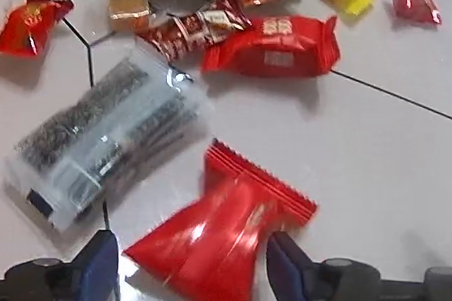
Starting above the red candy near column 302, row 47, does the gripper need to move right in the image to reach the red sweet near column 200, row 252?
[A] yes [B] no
B
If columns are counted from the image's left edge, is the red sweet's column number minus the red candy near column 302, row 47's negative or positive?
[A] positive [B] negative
B
